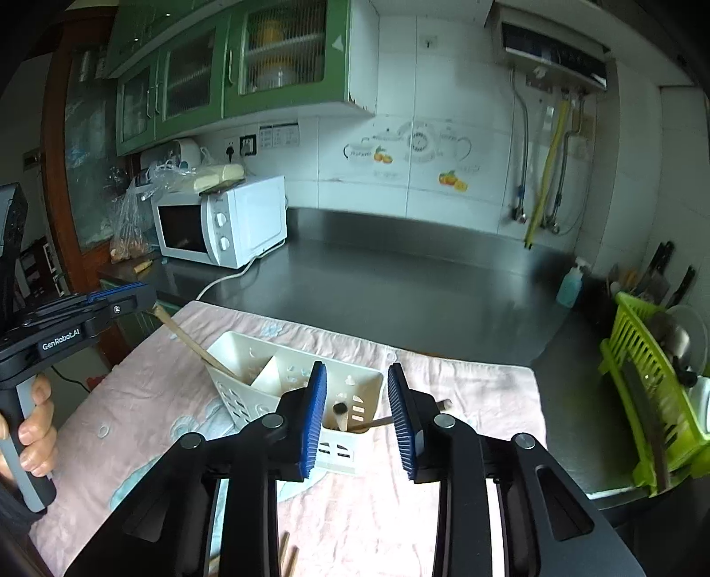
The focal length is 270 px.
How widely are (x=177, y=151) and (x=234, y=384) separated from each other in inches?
42.42

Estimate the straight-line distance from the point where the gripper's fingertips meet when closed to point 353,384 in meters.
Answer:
0.160

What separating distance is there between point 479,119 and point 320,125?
544mm

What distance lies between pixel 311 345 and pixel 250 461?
0.450 m

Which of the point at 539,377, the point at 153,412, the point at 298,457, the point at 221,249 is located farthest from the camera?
the point at 221,249

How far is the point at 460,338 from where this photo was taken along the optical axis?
55.3cm

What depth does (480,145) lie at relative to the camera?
71.1cm

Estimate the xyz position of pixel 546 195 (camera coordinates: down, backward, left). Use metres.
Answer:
(-0.352, -0.692, -0.639)

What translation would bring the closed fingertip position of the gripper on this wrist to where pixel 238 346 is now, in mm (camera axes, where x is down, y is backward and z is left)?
(18, -181, 143)

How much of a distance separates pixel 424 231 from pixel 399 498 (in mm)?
825

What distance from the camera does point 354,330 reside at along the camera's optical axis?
1.853ft

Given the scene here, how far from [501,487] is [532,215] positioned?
96.8 cm

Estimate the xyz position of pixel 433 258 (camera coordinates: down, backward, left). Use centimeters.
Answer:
(-15.1, -92.7, -27.8)

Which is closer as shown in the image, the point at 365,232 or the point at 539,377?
the point at 539,377

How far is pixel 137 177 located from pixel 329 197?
2.998ft

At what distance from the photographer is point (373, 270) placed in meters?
0.821

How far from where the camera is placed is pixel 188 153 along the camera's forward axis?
0.855 m

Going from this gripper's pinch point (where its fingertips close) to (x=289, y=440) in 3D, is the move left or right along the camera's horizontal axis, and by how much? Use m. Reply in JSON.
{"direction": "left", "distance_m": 0.021}

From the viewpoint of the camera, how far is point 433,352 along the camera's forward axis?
51.3 cm

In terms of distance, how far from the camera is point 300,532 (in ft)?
0.737

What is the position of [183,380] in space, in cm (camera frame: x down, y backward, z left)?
(13.8, -40.1, 30.3)

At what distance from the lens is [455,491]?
5.1cm

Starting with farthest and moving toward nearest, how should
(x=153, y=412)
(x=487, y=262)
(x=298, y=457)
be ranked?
(x=487, y=262)
(x=153, y=412)
(x=298, y=457)

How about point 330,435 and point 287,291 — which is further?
point 287,291

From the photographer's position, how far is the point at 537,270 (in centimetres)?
83.1

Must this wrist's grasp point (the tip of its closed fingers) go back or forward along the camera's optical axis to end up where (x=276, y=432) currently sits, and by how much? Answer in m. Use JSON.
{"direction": "back", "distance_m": 0.055}

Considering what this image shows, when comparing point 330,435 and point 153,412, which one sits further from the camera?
point 153,412
